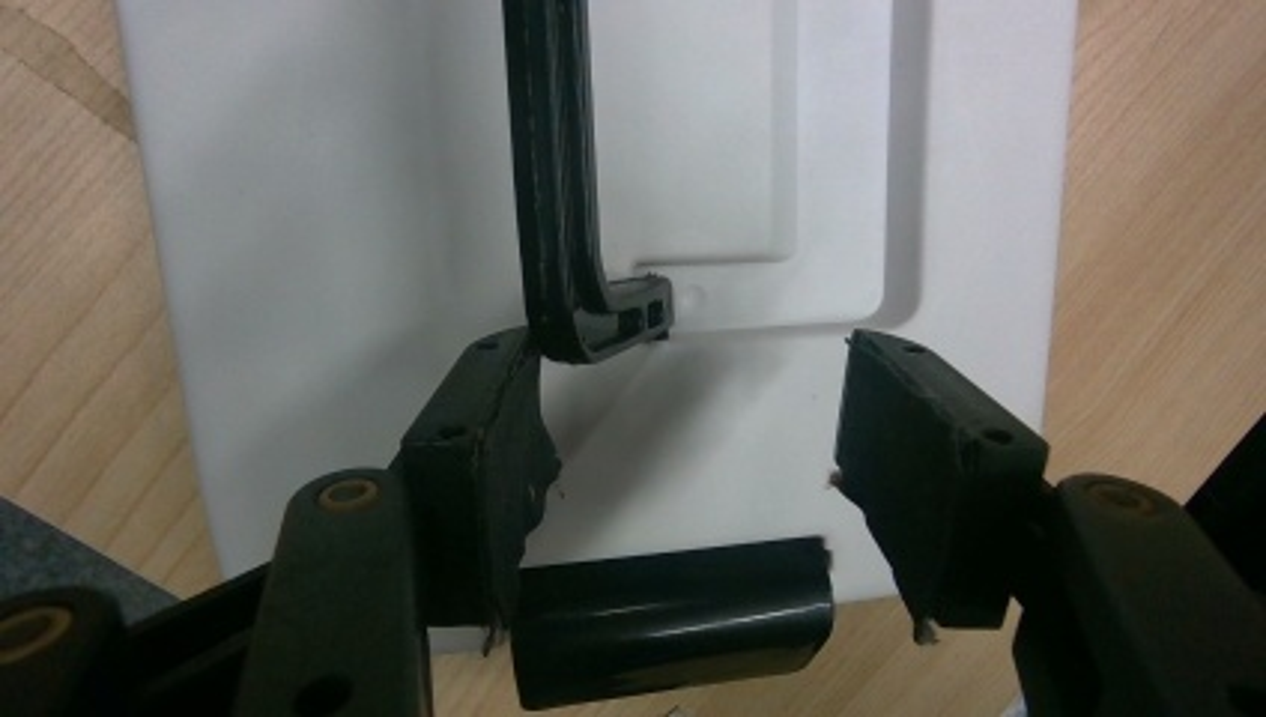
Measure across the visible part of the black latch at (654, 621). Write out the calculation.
Real size: about 6.8 cm
Edges: (513, 642), (832, 596)
Size in the image = sqrt((832 - 513)^2 + (642 - 596)^2) = 322 px
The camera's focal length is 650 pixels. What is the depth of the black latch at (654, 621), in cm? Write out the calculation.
Depth = focal length * real size / size in the image = 650 * 6.8 / 322 = 13.7 cm
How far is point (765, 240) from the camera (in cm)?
13.6
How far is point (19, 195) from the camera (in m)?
0.130
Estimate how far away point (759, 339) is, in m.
0.139
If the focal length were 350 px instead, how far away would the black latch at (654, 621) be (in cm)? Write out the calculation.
Depth = focal length * real size / size in the image = 350 * 6.8 / 322 = 7.4 cm
